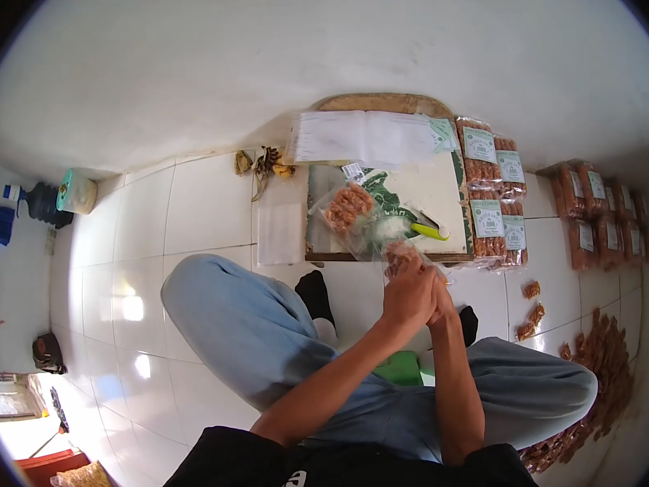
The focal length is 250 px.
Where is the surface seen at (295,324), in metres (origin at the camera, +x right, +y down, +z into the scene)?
(-0.048, 0.132, 0.387)

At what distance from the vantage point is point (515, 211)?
0.57m

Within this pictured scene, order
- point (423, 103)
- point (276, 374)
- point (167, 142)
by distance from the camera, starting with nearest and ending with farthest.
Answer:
1. point (276, 374)
2. point (423, 103)
3. point (167, 142)

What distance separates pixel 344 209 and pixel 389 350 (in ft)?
1.02

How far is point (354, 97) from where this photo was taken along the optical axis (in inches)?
21.41

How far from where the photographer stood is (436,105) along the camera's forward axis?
1.707 feet

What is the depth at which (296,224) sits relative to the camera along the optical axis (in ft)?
2.50

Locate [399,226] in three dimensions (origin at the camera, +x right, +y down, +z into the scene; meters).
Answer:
(0.169, -0.039, 0.547)

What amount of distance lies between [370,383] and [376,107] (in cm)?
63.6

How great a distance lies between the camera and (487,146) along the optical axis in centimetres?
52.5

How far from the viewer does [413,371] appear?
1.773ft

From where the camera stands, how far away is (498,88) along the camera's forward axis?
1.710 feet

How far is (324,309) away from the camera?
2.198ft

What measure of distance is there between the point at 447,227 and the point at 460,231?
1.37 inches

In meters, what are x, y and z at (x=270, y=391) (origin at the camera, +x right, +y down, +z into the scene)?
(-0.084, 0.222, 0.321)

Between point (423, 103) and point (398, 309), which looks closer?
point (398, 309)

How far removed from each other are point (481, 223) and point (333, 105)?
481mm

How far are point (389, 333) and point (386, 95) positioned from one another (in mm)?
540

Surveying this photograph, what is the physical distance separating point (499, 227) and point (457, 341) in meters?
0.35

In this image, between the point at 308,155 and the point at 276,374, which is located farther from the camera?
the point at 308,155

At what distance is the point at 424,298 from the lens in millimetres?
340

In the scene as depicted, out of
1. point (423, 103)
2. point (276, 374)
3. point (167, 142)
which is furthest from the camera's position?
point (167, 142)
